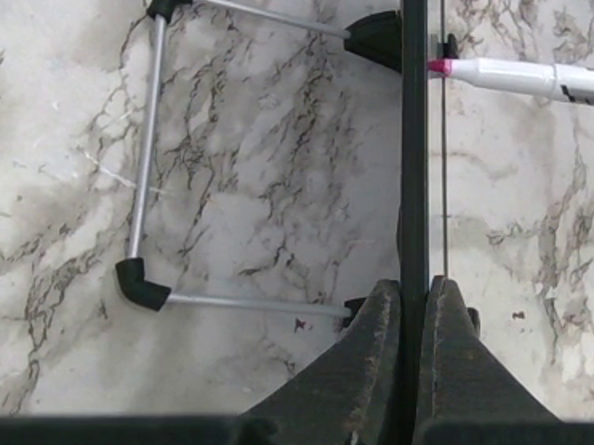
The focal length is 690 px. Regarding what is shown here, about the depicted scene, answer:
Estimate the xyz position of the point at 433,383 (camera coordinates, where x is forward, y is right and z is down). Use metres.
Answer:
(0.088, 0.017, 0.021)

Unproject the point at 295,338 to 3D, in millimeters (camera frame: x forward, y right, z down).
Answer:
(330, 1, 54)

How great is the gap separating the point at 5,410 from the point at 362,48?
0.808ft

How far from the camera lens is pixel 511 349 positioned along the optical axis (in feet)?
1.239

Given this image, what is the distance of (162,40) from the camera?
0.347 meters

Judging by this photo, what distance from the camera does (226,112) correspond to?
352 millimetres

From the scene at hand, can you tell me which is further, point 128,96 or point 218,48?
point 218,48

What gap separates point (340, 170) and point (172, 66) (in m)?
0.096

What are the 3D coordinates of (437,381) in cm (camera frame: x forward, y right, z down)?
(8.8, 1.8, 2.1)

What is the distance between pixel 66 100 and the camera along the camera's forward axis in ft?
1.057

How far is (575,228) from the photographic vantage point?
0.429 m

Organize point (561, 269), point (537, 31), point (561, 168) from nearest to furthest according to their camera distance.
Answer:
point (561, 269), point (561, 168), point (537, 31)

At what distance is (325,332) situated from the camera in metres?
0.337

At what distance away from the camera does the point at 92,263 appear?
305mm

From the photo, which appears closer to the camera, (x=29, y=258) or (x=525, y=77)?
(x=525, y=77)

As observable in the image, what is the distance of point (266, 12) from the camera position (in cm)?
37.8

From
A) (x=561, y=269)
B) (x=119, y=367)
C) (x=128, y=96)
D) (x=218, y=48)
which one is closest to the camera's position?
(x=119, y=367)

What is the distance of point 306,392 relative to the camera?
0.286 feet

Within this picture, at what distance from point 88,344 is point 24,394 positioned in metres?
0.027

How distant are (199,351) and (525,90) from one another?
190 millimetres

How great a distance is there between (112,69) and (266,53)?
7.8 cm

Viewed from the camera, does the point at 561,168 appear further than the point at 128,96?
Yes

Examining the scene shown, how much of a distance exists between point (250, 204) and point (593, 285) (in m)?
0.229
